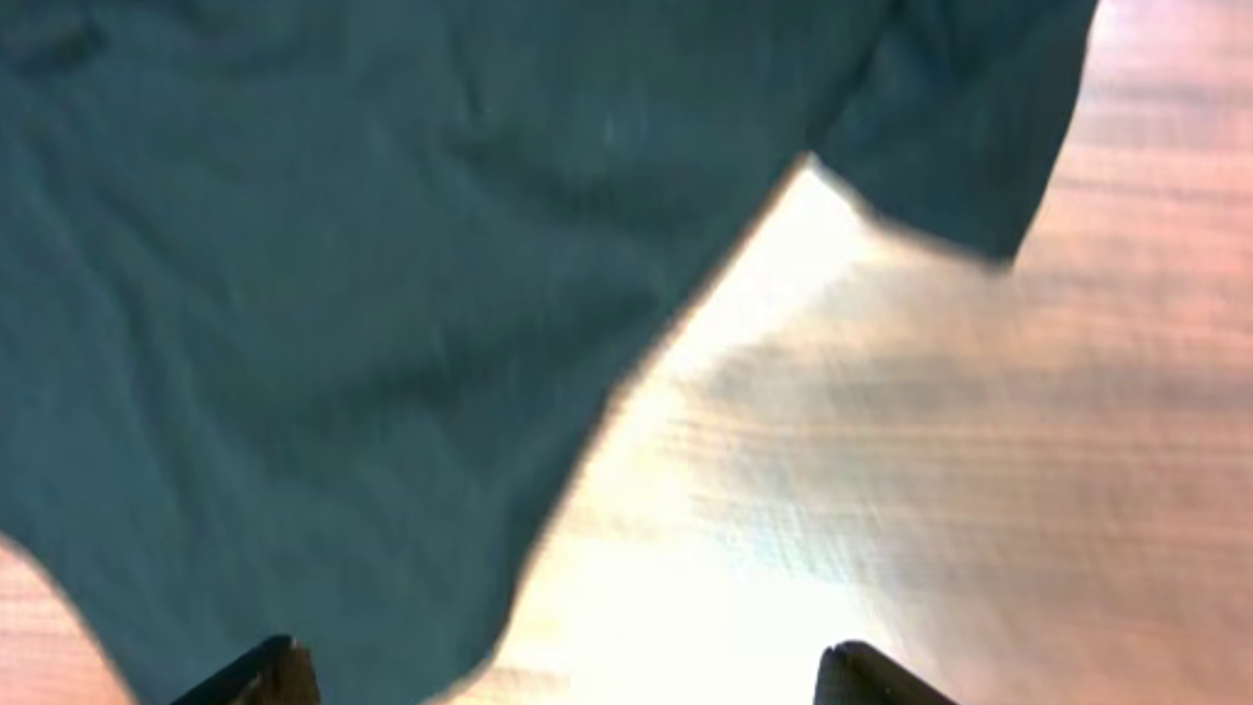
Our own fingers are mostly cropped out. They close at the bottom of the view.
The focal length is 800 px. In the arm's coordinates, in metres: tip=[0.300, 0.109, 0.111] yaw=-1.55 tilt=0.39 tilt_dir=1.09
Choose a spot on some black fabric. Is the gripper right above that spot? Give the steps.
Black fabric: at (263, 221)
Where the gripper would land: (727, 417)
Gap right in the image ~ -0.146 m
Gap up in the image ~ 0.048 m
Image right, in the arm's axes = (cos(yaw), sin(yaw)) = (cos(-1.55), sin(-1.55)) = (0.021, -1.000)
Image up, in the arm's axes = (-sin(yaw), cos(yaw)) = (1.000, 0.021)
Move = gap right * image right + gap up * image up = -0.146 * (0.021, -1.000) + 0.048 * (1.000, 0.021) = (0.045, 0.147) m
Target = tip + move = (0.300, 0.109) + (0.045, 0.147) = (0.345, 0.256) m
Distance to move = sqrt(0.045**2 + 0.147**2) = 0.154 m
Lined up (within 0.02 m)? 0.154 >= 0.02, so no
